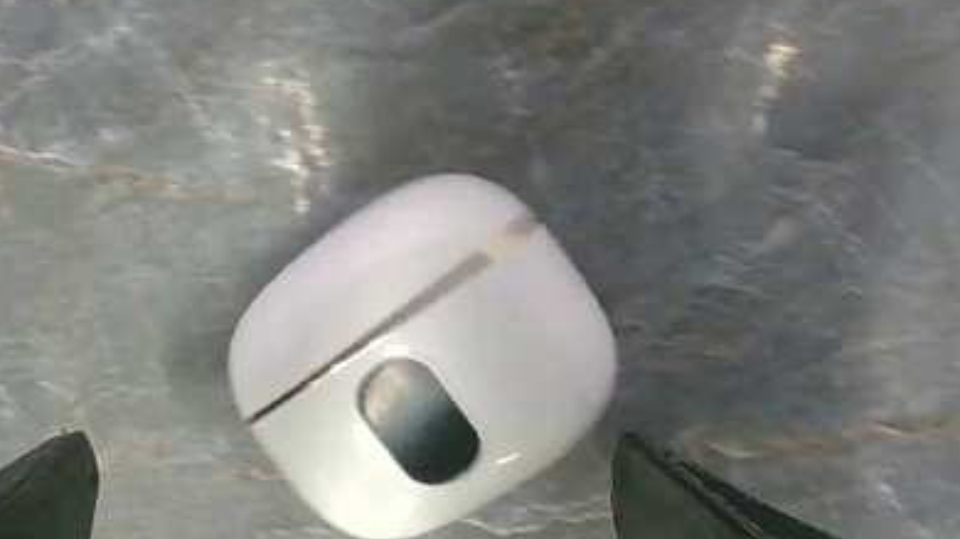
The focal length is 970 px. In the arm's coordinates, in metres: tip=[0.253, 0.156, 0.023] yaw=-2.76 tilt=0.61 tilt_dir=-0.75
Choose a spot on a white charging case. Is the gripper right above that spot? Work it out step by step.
White charging case: at (427, 358)
Going straight down, the gripper lands at: (352, 458)
Gap right in the image ≈ 0.014 m
Gap up in the image ≈ 0.021 m
Image right, in the arm's axes = (cos(yaw), sin(yaw)) = (cos(-2.76), sin(-2.76)) = (-0.928, -0.372)
Image up, in the arm's axes = (-sin(yaw), cos(yaw)) = (0.372, -0.928)
Move = gap right × image right + gap up × image up = 0.014 × (-0.928, -0.372) + 0.021 × (0.372, -0.928) = (-0.005, -0.025) m
Goal = tip + move = (0.253, 0.156) + (-0.005, -0.025) = (0.248, 0.131) m
Length of the move = √((-0.005)² + (-0.025)²) = 0.025 m
Lined up (within 0.02 m)? 0.025 ≥ 0.02, so no
